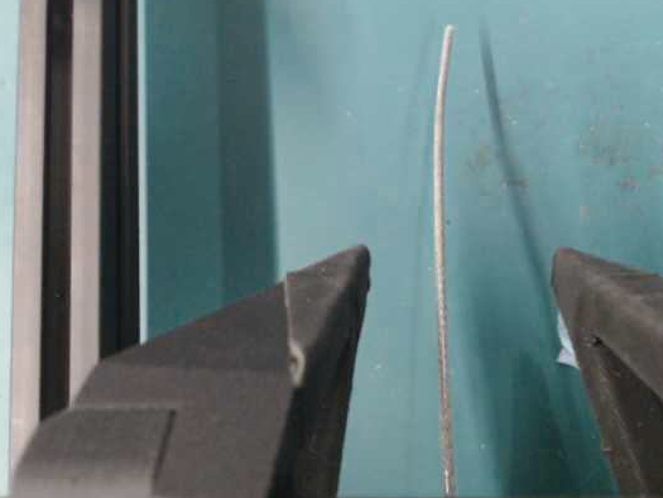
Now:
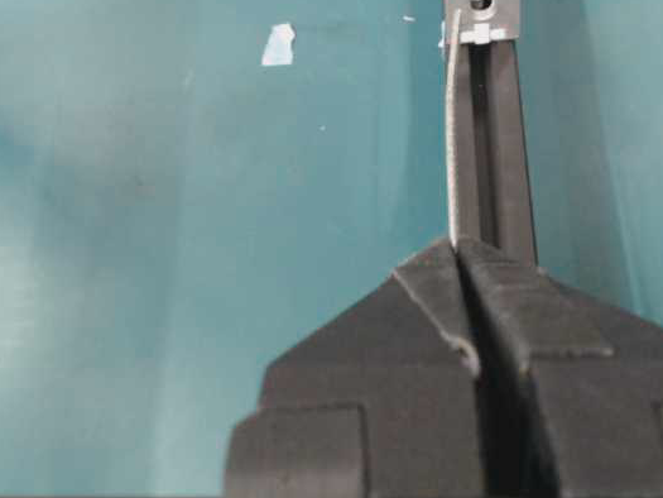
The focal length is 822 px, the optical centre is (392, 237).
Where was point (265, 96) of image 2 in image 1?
out of view
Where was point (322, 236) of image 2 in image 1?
out of view
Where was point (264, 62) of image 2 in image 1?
out of view
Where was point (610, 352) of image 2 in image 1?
on the gripper
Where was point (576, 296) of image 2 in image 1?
on the gripper
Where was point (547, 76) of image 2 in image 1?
out of view
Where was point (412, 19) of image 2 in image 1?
out of view
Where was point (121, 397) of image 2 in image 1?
out of view
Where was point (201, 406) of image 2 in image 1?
out of view
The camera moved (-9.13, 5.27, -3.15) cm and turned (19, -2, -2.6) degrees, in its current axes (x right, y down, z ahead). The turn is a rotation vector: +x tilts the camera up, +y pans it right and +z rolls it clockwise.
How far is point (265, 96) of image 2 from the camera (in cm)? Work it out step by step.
In image 1: out of view, so can't triangulate
Depth by eye ~ 27.8 cm
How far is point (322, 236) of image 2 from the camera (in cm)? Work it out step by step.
In image 1: out of view, so can't triangulate
Depth by eye ~ 25.0 cm
